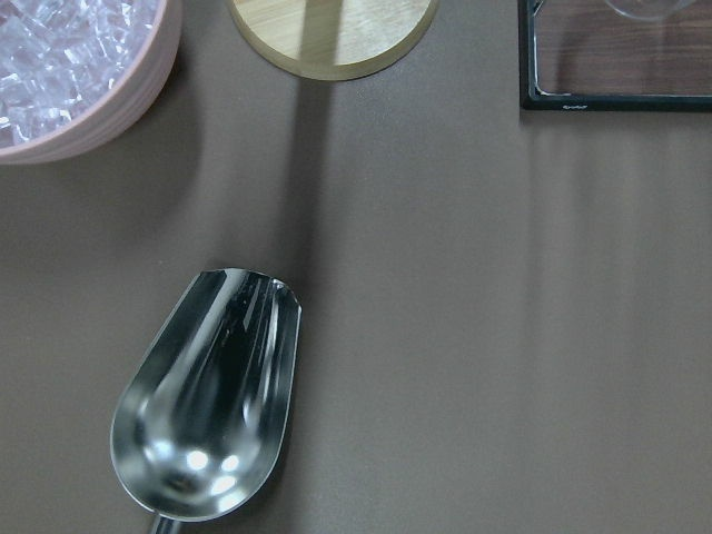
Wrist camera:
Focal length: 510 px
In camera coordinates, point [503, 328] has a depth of 34 centimeters.
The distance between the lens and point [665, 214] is 35 centimeters.
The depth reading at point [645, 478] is 33 centimeters.
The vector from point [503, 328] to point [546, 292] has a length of 4 centimeters.
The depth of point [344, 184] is 35 centimeters.
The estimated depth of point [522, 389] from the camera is 34 centimeters.
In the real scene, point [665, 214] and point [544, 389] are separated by 14 centimeters, point to point.
